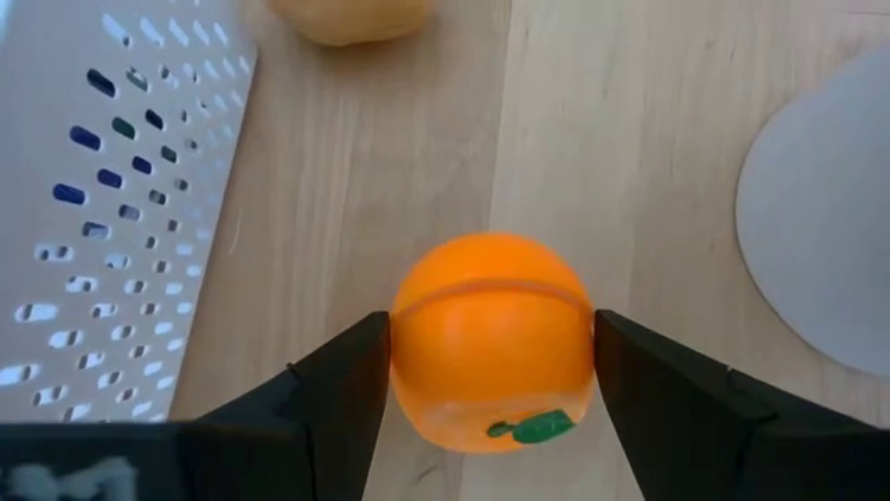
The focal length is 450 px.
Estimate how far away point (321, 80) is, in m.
0.15
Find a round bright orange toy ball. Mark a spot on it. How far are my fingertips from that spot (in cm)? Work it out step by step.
Where the fingertips would meet: at (490, 327), depth ≈ 10.9 cm
Round bright orange toy ball: at (492, 308), depth ≈ 9.9 cm
Ahead = object depth - fingertip depth = 9.9 - 10.9 = -1.0 cm
Right of the fingertips ≈ 0.0 cm
Down from the fingertips ≈ -0.6 cm
Distance = sqrt(ahead^2 + right^2 + down^2) = sqrt((-1.0)^2 + 0.0^2 + (-0.6)^2) = 1.2 cm
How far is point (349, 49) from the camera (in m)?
0.15
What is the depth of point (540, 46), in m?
0.15
